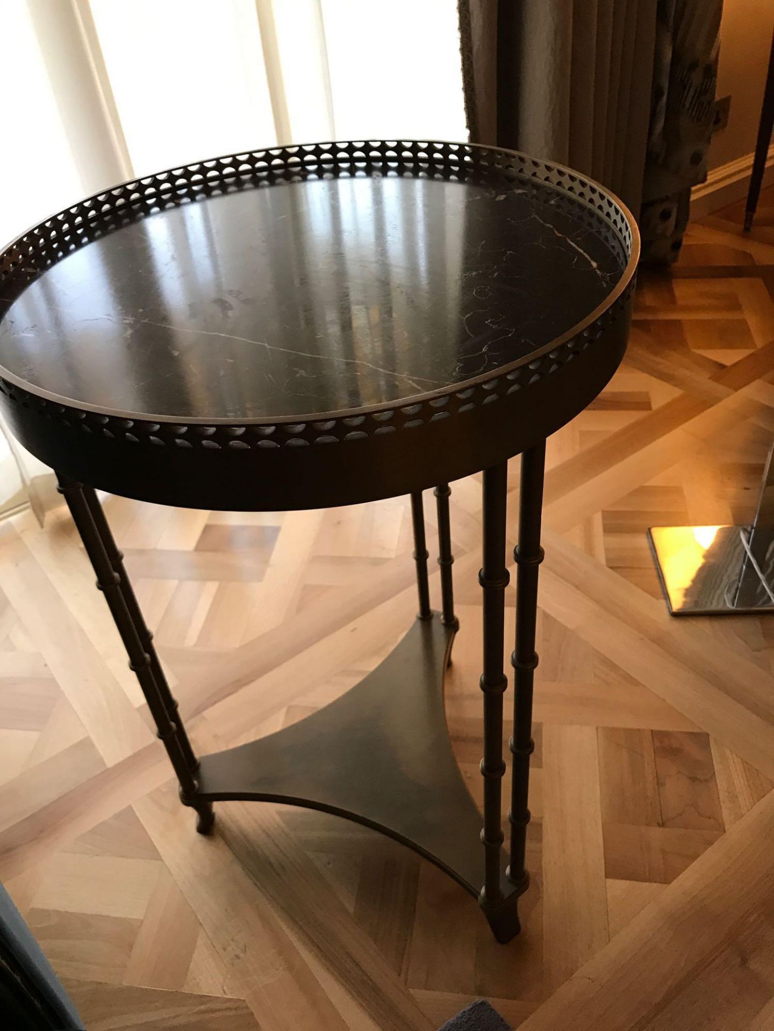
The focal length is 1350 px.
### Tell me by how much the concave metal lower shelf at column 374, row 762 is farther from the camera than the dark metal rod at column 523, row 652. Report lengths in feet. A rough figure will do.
1 foot.

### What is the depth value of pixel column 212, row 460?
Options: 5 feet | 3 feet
3 feet

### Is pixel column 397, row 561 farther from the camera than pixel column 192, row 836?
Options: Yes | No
Yes

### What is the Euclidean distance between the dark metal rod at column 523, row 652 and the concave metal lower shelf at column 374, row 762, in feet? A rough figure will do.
1 foot.

